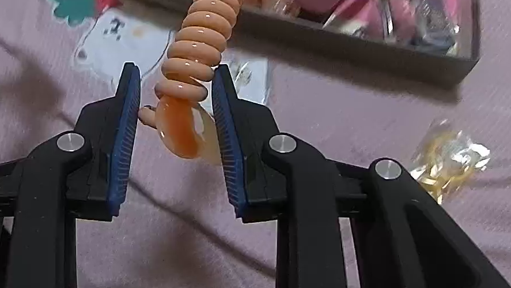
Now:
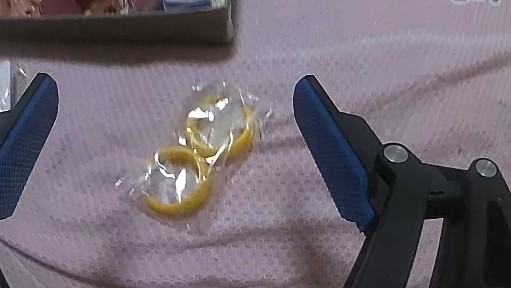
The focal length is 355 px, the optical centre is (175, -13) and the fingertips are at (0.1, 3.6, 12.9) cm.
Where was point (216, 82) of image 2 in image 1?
[451, 122]
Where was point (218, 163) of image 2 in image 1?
[447, 191]
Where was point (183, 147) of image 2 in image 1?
[425, 175]
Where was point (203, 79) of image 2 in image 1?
[440, 118]
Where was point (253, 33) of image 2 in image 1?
[474, 84]
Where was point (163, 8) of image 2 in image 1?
[416, 45]
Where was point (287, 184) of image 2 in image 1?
[485, 217]
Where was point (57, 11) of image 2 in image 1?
[317, 21]
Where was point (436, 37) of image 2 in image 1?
out of view
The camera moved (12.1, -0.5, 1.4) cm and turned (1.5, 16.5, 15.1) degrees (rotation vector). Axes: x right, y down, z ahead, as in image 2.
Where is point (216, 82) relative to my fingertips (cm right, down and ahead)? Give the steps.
Same point in image 1: (451, 122)
Lens distortion: too large to triangulate
Estimated depth ≈ 20.6 cm
Right of the camera = (x - centre x) × depth / focal length = (216 - 175) × 20.6 / 355 = 2.4 cm
Down from the camera = (y - centre y) × depth / focal length = (82 - (-13)) × 20.6 / 355 = 5.5 cm
From the fingertips = (right, down, depth) - fingertips = (2.4, 5.5, 20.6) - (0.1, 3.6, 12.9) = (2.3, 1.9, 7.7) cm
Between the fingers? no
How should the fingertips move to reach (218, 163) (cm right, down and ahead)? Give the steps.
Same point in image 1: (447, 191)
Lens distortion: too large to triangulate
Estimated depth ≈ 16.3 cm
Right of the camera ≈ 2.2 cm
Down from the camera ≈ 8.9 cm
From the fingertips = (right, down, depth) - fingertips = (2.2, 8.9, 16.3) - (0.1, 3.6, 12.9) = (2.1, 5.3, 3.4) cm
Between the fingers? no
